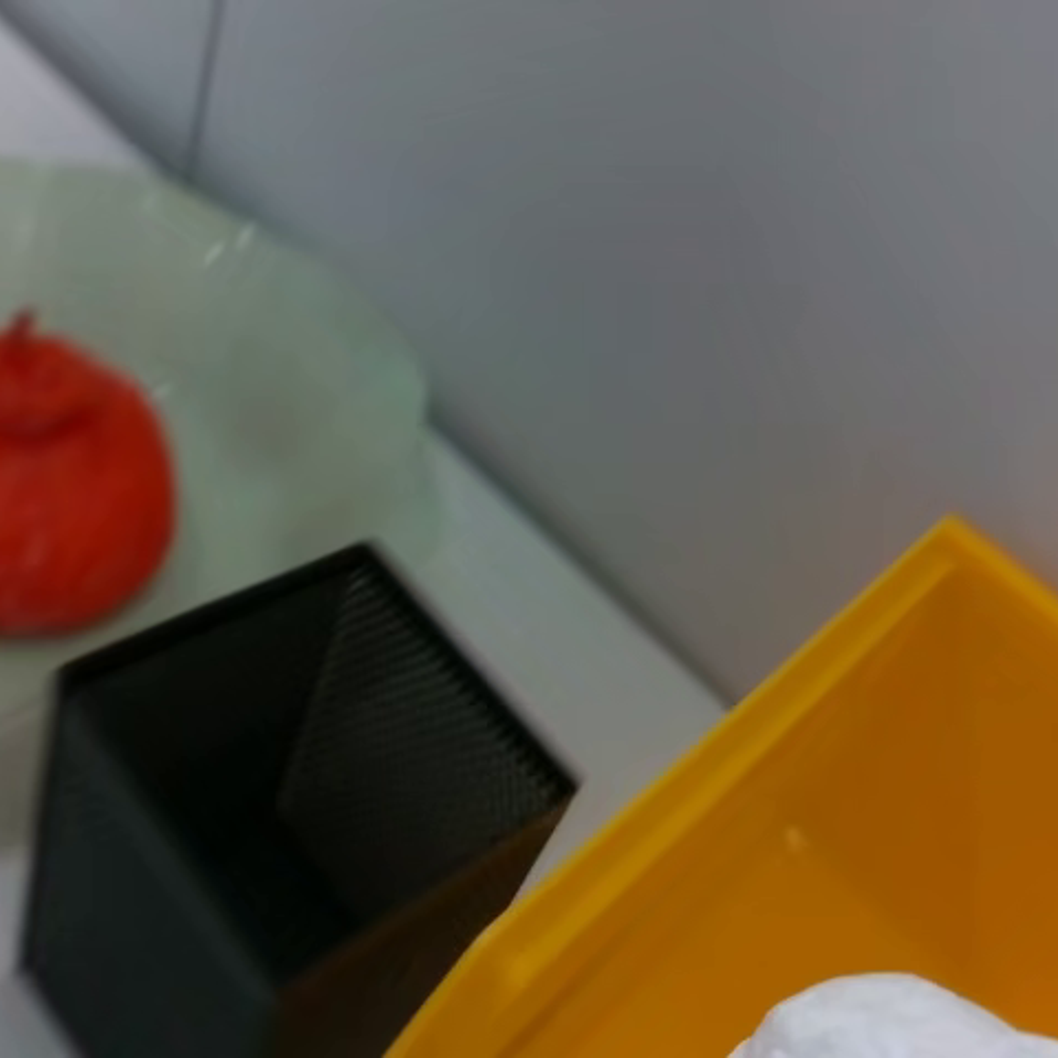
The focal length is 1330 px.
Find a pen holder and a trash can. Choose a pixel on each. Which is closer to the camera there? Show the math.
Pen holder: pixel (184, 882), depth ≈ 22.0 cm
Trash can: pixel (911, 772), depth ≈ 38.2 cm
Compare the depths: 22.0 < 38.2
Closer: pen holder
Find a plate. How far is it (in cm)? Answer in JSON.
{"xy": [272, 353], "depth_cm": 43.1}
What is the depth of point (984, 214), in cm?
34.9
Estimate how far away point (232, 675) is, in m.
0.28
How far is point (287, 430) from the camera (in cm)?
42.7
